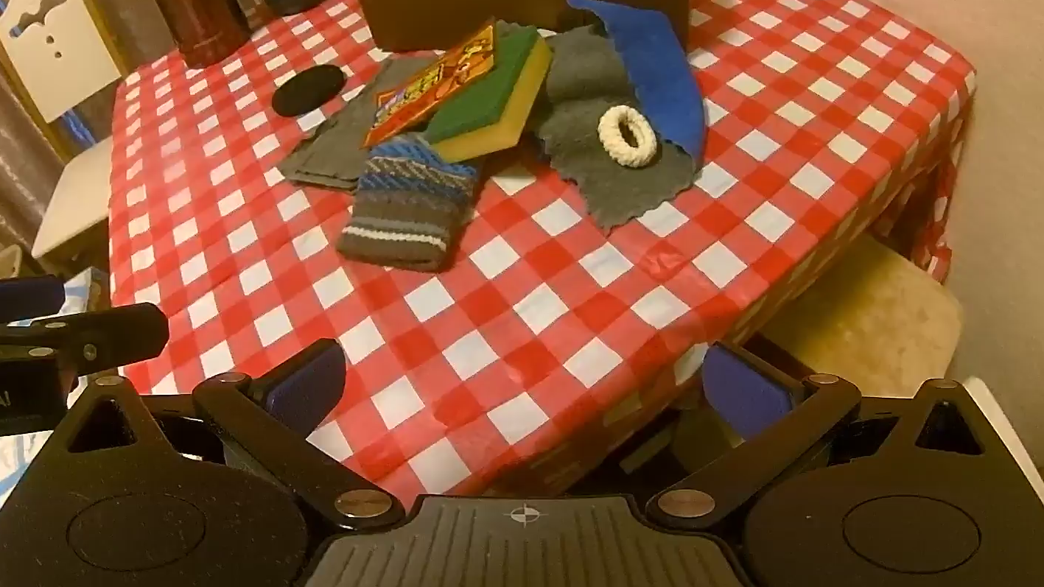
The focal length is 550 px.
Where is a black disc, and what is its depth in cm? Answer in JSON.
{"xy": [308, 90], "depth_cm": 55.5}
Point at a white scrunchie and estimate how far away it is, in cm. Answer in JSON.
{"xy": [628, 138], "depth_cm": 42.6}
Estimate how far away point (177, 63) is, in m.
0.68
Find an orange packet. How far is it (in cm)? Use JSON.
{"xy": [437, 82], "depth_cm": 44.9}
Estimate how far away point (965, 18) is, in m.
0.42
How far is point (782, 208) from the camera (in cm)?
36.4
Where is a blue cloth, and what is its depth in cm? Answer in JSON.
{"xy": [661, 57], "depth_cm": 42.9}
